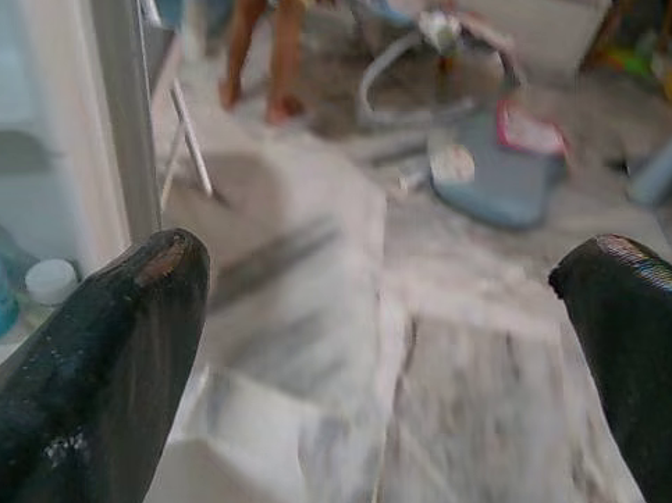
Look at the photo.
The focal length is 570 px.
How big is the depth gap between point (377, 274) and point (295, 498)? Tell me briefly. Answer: About 317 mm.
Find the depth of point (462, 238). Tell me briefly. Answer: Looks like 1299 mm.
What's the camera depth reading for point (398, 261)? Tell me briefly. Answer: Depth: 1216 mm.
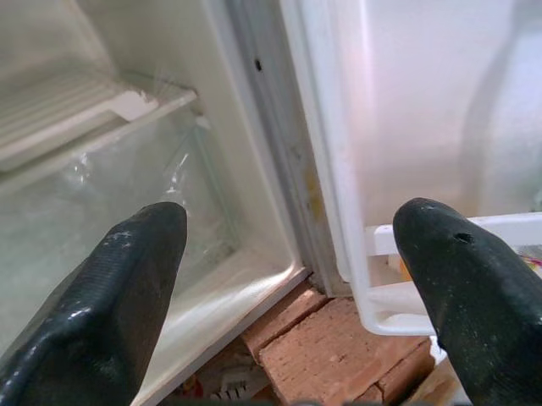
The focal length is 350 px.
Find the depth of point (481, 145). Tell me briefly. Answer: Looks like 259 mm.
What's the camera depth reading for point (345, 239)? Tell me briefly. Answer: Depth: 221 mm.
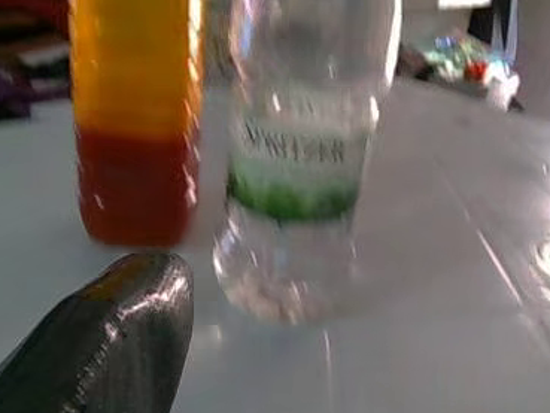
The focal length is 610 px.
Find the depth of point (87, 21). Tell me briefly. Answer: Looks like 277 mm.
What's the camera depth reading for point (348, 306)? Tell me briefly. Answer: Depth: 290 mm.
